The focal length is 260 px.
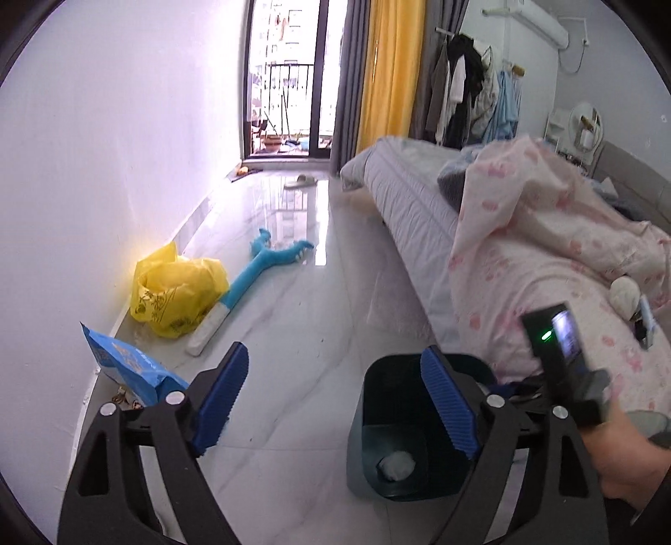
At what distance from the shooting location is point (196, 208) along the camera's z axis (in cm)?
113.1

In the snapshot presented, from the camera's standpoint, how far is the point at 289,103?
2425 mm

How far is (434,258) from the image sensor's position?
1.778 feet

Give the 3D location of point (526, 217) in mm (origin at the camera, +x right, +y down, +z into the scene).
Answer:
(328, -103, 342)

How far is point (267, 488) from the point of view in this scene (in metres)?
0.395

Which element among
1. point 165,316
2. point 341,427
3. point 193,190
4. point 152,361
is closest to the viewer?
point 152,361

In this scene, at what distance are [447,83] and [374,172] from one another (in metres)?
1.143

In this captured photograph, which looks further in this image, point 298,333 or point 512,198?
point 298,333

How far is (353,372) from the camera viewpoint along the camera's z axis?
64.8 cm

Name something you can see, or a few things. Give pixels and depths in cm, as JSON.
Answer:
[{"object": "dark green trash bin", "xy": [378, 390], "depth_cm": 42.1}, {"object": "yellow plastic bag", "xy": [176, 289], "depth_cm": 61.4}, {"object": "crumpled white wad", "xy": [396, 465], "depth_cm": 41.6}, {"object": "blue snack bag", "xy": [130, 369], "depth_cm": 26.8}, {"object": "blue plush toy", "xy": [252, 270], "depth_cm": 88.2}, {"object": "pink quilt", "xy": [545, 260], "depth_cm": 31.1}]

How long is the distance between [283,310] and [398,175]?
590 millimetres

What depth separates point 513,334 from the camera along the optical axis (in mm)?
302

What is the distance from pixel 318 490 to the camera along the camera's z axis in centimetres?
40.5

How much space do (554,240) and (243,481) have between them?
2.523 feet

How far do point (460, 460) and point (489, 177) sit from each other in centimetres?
52.8

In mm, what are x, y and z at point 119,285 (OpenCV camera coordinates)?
(-631, 22, 563)

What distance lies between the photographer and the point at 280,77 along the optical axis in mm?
2187

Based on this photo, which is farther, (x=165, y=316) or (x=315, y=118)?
(x=315, y=118)
